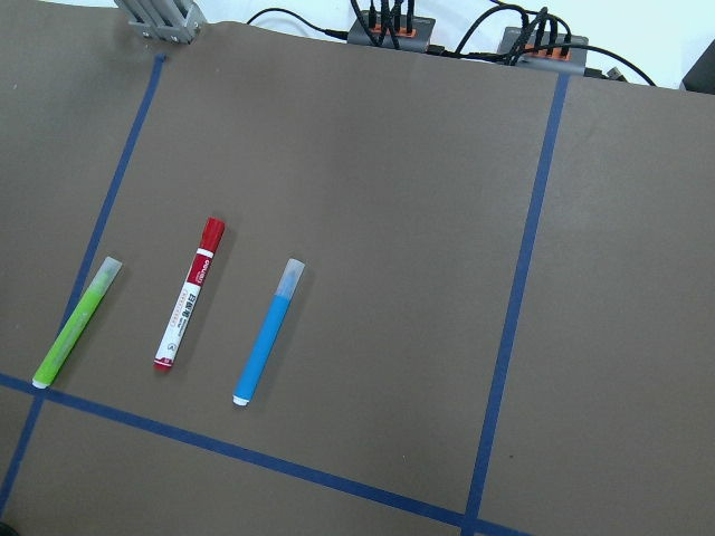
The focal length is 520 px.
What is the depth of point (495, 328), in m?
0.432
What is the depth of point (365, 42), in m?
0.590
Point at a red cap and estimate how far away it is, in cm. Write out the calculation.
Position in the image: (215, 228)
Endpoints: (207, 249), (217, 219)
Apparent size = √((217 - 207)² + (249 - 219)²) = 32 px
Physical size ≈ 2.9 cm
Depth = focal length · physical size / apparent size = 520 · 2.9 / 32 = 47.1 cm
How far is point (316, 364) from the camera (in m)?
0.446
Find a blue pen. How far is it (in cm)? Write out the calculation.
Position in the image: (294, 268)
Endpoints: (239, 404), (297, 261)
Apparent size = √((297 - 239)² + (404 - 261)²) = 154 px
Physical size ≈ 13.2 cm
Depth = focal length · physical size / apparent size = 520 · 13.2 / 154 = 44.6 cm
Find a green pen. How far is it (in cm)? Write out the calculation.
Position in the image: (50, 365)
Endpoints: (38, 387), (114, 259)
Apparent size = √((114 - 38)² + (387 - 259)²) = 149 px
Physical size ≈ 13.2 cm
Depth = focal length · physical size / apparent size = 520 · 13.2 / 149 = 46.1 cm
